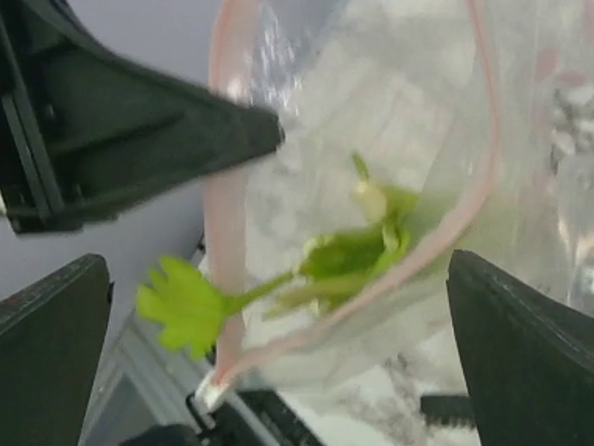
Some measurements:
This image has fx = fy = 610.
Prompt: What's the camera's distance to the surface at (519, 373) in centimeters?
Response: roughly 10.3 centimetres

Prompt: What's the distance from my viewpoint to the surface at (532, 410) in centimeters?
Response: roughly 9.8 centimetres

Prompt: The surface at (86, 125) — depth in centimeters?
Response: roughly 22.1 centimetres

Prompt: What's the depth of the surface at (183, 42) in this frame in centimeters?
Response: roughly 63.3 centimetres

Prompt: Guess how far the surface at (89, 42) is from the lens. [centimeters]
Response: roughly 21.5 centimetres

Prompt: Taking 90 centimetres as the threshold, is the surface at (89, 442) beyond it from the camera?
Response: no

Prompt: what is distance of the surface at (172, 393) to the camera
[centimeters]
Response: roughly 67.5 centimetres

